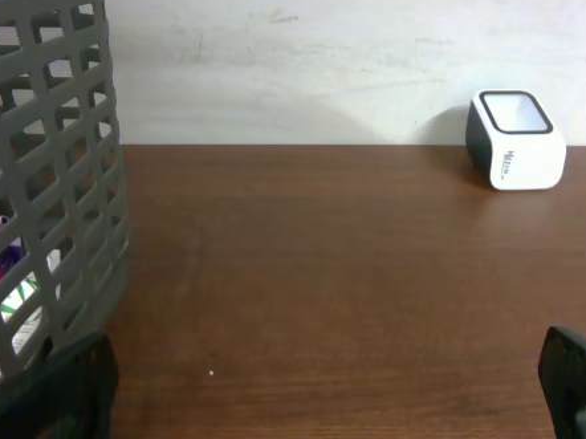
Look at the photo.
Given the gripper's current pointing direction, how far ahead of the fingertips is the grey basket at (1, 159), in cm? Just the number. 10.3
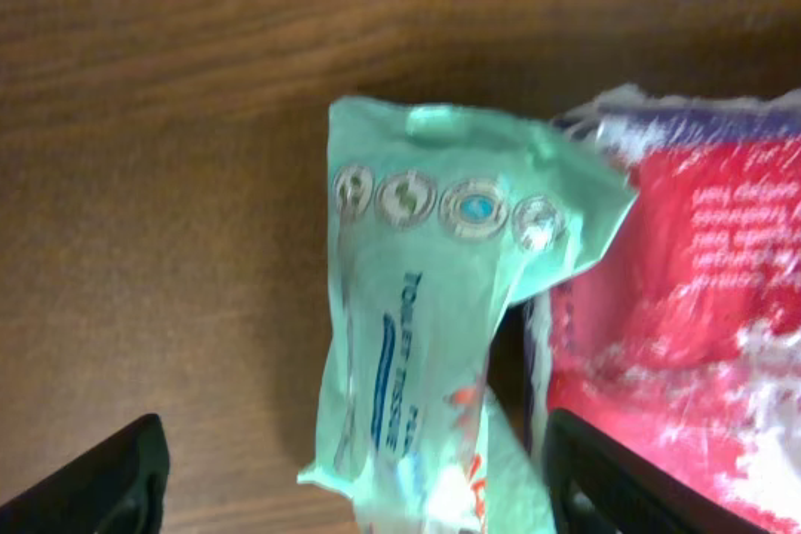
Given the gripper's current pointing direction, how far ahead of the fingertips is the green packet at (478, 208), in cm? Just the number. 2.7
